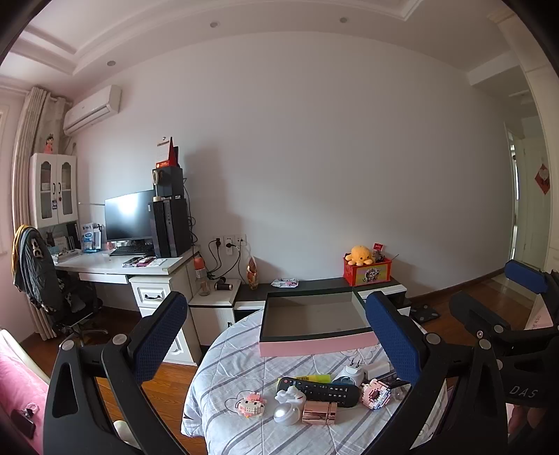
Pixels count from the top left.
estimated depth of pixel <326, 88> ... 1.43 m
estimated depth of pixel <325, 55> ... 1.38 m
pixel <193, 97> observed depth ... 1.43 m
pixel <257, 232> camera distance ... 1.58 m
